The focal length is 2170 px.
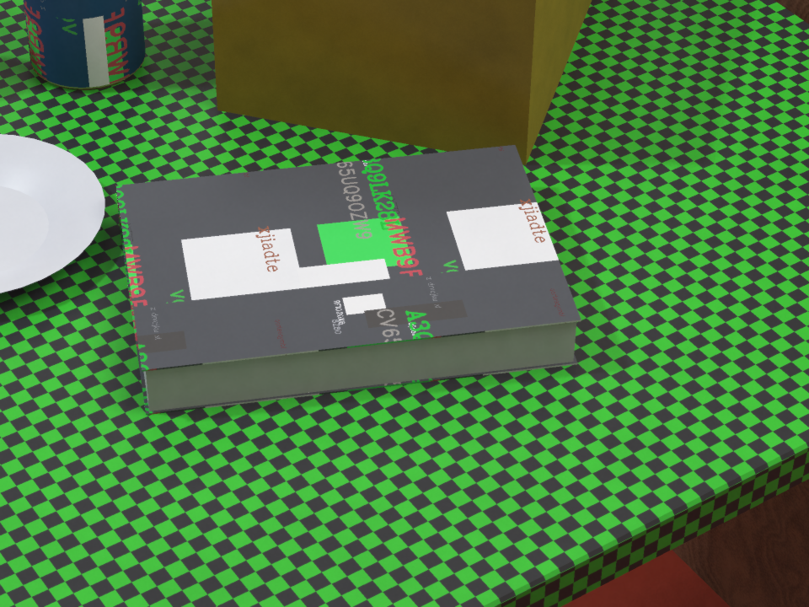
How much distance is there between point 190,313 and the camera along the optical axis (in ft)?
3.83

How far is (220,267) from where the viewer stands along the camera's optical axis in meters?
1.20

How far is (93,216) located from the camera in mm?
1258

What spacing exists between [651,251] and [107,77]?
36.8 cm

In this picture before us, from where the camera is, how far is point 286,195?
1248 mm

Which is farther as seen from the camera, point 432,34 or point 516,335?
point 432,34

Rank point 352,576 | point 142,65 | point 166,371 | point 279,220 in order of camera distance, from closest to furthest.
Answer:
1. point 352,576
2. point 166,371
3. point 279,220
4. point 142,65

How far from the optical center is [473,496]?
43.77 inches

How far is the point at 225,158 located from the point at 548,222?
0.669ft

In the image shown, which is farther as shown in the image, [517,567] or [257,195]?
[257,195]

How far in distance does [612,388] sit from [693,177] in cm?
20.0

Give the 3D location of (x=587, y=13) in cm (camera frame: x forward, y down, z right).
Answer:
(145.7, -19.5, 12.3)

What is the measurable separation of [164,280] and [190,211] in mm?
62

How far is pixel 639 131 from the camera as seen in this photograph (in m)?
1.35

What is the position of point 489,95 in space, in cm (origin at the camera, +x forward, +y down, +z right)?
(130.2, -12.5, 5.1)

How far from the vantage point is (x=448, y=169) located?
1.27 m

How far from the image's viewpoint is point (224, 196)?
49.08 inches
